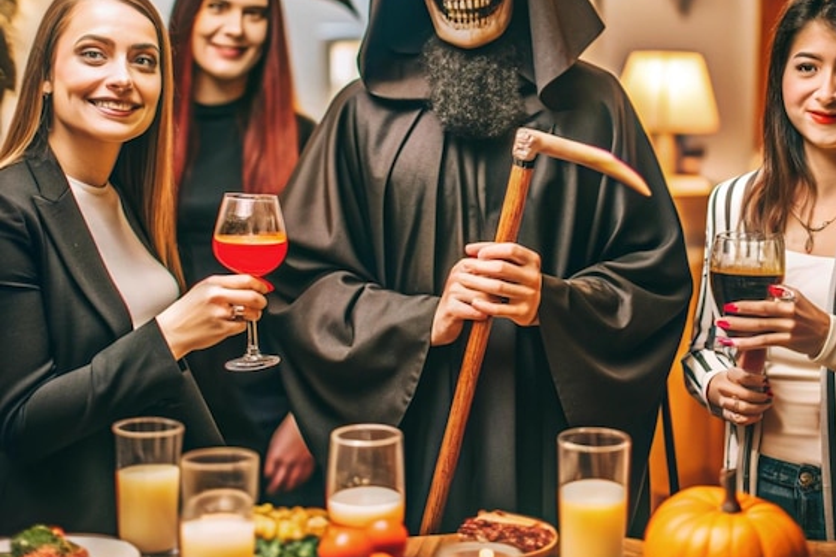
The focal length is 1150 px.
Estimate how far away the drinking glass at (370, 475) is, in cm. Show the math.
Edges: (363, 423), (363, 526)
Real span ≈ 13.9 cm
Apparent span = 526 - 423 = 103 px
Depth = focal length * real span / apparent span = 1150 * 13.9 / 103 = 155.2 cm
